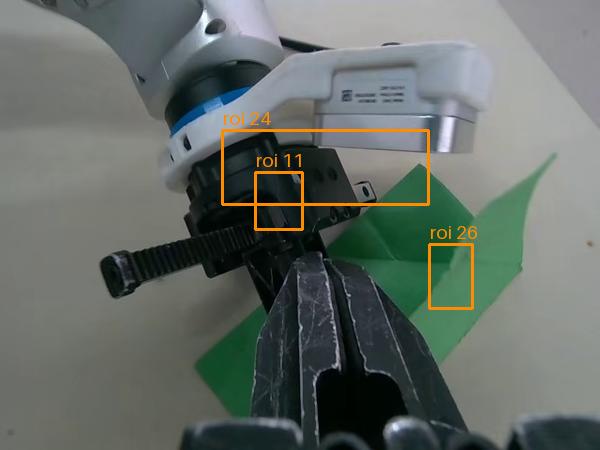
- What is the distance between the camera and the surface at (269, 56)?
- The photo places the surface at (269, 56) at a depth of 0.126 m.
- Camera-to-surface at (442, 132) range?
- The distance from the camera to the surface at (442, 132) is 0.087 m.
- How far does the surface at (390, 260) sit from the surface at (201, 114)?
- The surface at (201, 114) and the surface at (390, 260) are 0.108 m apart.
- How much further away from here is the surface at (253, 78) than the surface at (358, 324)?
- How much farther the surface at (253, 78) is than the surface at (358, 324) from the camera: 0.057 m.
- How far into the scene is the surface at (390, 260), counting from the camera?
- The surface at (390, 260) lies at roughly 0.174 m from the camera.
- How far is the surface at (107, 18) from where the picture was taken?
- The estimated depth of the surface at (107, 18) from the camera is 0.113 m.
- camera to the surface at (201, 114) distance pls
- From the look of it, the surface at (201, 114) is 0.116 m from the camera.
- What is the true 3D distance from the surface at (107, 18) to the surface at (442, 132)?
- The surface at (107, 18) and the surface at (442, 132) sit about 0.106 m from each other.
